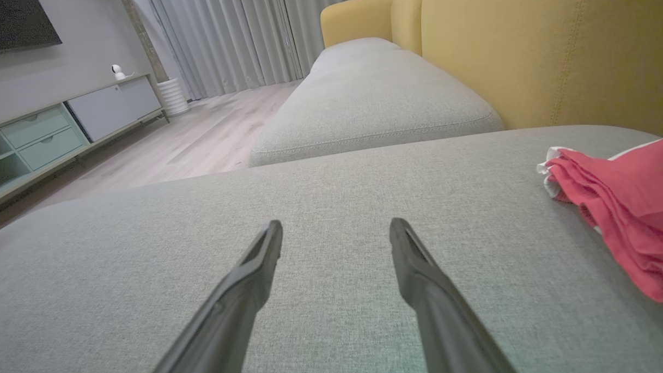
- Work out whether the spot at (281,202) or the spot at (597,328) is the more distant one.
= spot at (281,202)
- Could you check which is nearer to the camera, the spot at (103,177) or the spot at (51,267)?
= spot at (51,267)
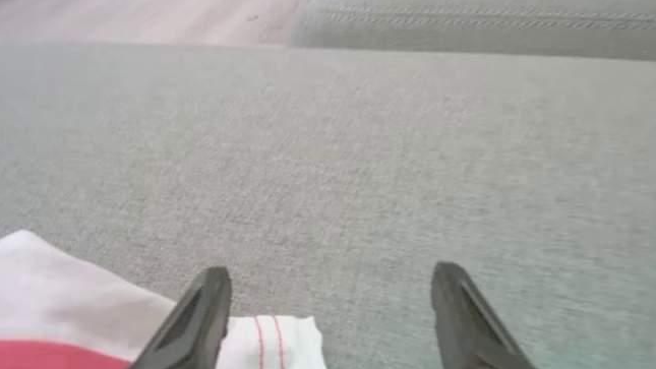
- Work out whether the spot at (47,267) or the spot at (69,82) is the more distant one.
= spot at (69,82)
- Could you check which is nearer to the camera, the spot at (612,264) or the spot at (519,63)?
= spot at (612,264)
